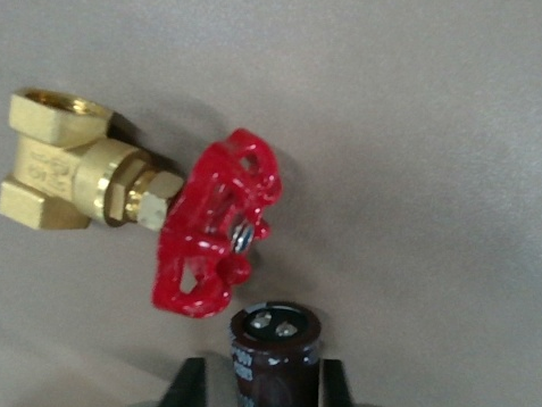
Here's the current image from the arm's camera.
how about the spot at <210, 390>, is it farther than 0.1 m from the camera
Yes

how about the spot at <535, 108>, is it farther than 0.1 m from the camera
Yes

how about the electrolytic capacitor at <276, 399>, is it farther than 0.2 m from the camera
No

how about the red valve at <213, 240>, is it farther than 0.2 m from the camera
No

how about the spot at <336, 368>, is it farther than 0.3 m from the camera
No

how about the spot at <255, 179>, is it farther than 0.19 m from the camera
No

